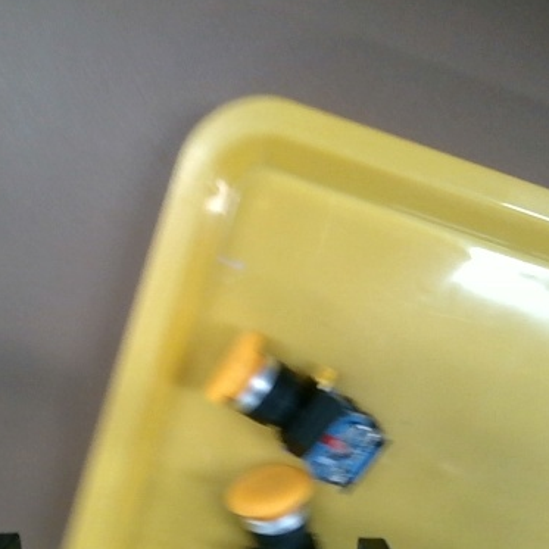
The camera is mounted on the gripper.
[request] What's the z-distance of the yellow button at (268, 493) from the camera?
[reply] It's about 26.5 centimeters away.
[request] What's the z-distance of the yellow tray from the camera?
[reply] Estimated at 27.0 centimeters.
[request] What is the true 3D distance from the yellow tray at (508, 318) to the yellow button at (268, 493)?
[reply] About 14.1 centimeters apart.
